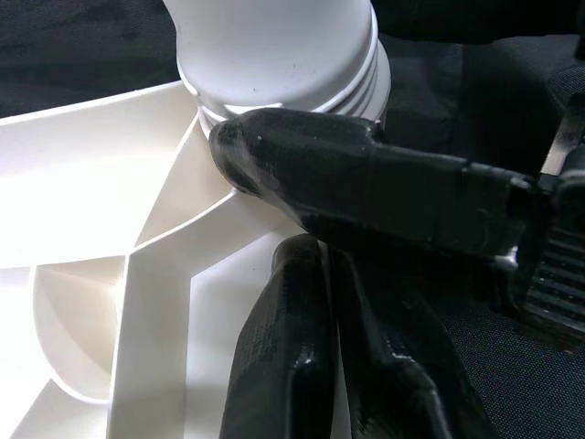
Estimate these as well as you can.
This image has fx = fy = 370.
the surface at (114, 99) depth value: 130mm
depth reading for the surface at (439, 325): 62mm
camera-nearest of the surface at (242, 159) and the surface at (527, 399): the surface at (242, 159)
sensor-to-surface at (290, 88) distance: 78mm
